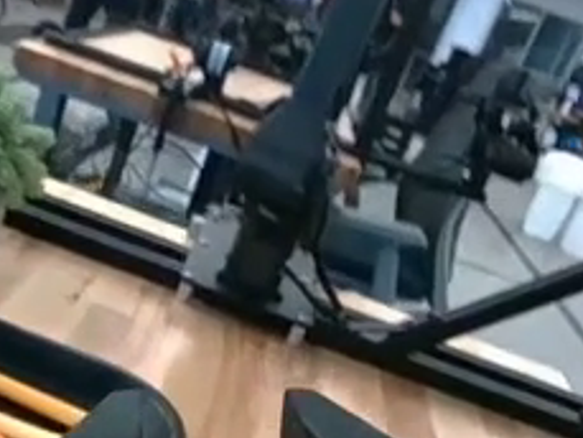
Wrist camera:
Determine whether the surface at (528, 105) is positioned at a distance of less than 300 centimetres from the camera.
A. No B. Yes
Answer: B. Yes
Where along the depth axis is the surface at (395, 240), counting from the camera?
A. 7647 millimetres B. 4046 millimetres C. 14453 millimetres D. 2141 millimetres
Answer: D. 2141 millimetres
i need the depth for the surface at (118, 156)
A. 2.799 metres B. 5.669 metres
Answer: A. 2.799 metres
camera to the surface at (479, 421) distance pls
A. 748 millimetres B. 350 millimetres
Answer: A. 748 millimetres
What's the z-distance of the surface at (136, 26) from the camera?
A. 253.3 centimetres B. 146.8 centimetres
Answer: A. 253.3 centimetres
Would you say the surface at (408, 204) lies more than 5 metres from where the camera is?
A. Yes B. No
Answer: B. No
